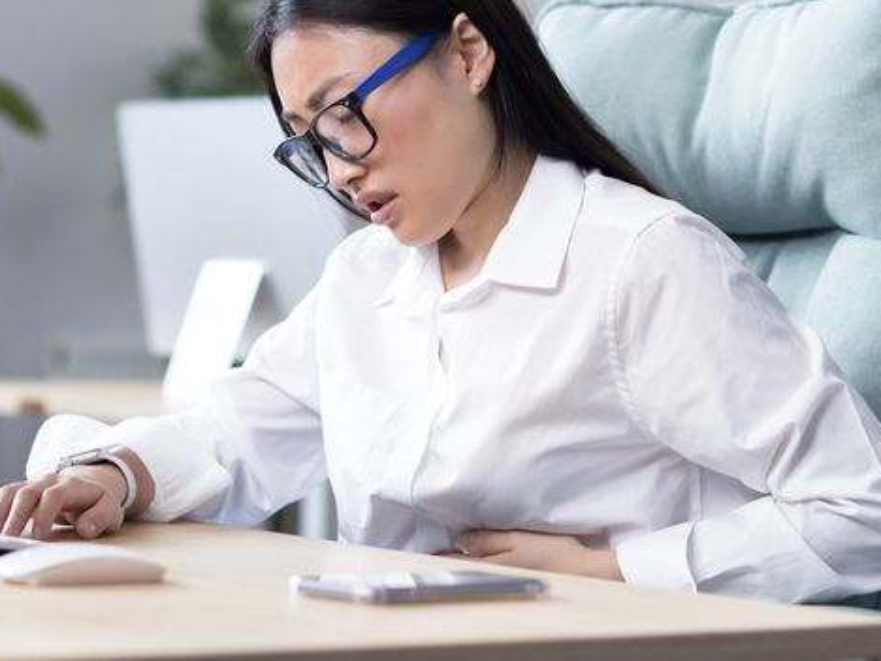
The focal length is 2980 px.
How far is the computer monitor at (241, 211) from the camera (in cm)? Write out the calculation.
Edge pixels: (164, 99), (164, 357)
Physical size parallel to the image plane: about 31.9 cm
Size in the image = 357 - 99 = 258 px
Distance = focal length * physical size / size in the image = 2980 * 31.9 / 258 = 368.5 cm
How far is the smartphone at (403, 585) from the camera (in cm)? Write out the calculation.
Edge pixels: (292, 591), (547, 583)
Physical size parallel to the image plane: about 16.1 cm
Size in the image = sqrt((547 - 292)^2 + (591 - 583)^2) = 255 px
Distance = focal length * physical size / size in the image = 2980 * 16.1 / 255 = 188.1 cm
